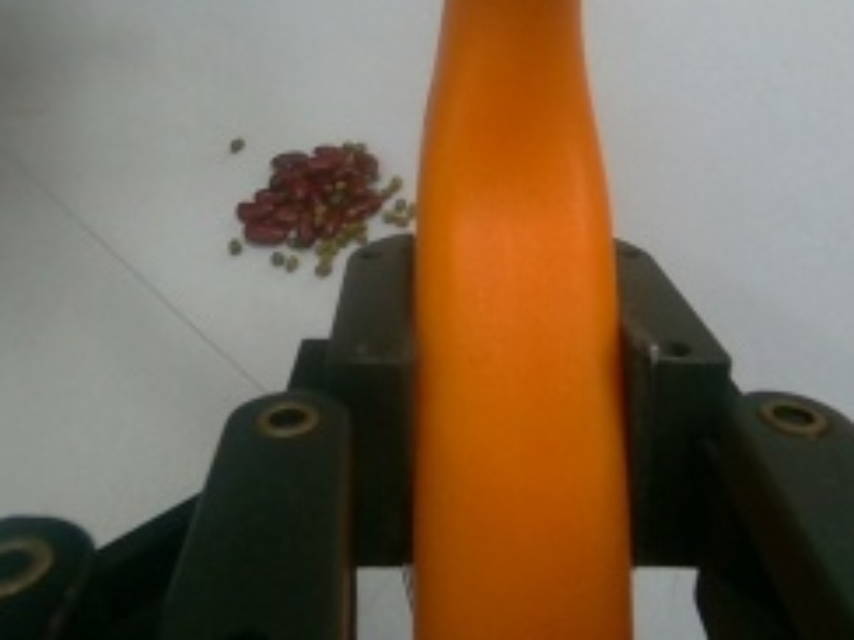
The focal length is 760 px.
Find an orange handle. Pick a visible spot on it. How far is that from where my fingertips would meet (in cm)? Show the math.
Where the fingertips would meet: pixel (485, 299), depth ~ 11.2 cm
Orange handle: pixel (523, 466), depth ~ 7.6 cm
Forward = object depth - fingertip depth = 7.6 - 11.2 = -3.6 cm
Right of the fingertips ~ 0.1 cm
Down from the fingertips ~ 1.5 cm
Straight-line distance = sqrt(forward**2 + right**2 + down**2) = sqrt((-3.6)**2 + 0.1**2 + 1.5**2) = 3.9 cm
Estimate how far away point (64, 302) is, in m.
0.272
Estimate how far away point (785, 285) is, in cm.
25.5
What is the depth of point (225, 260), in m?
0.277
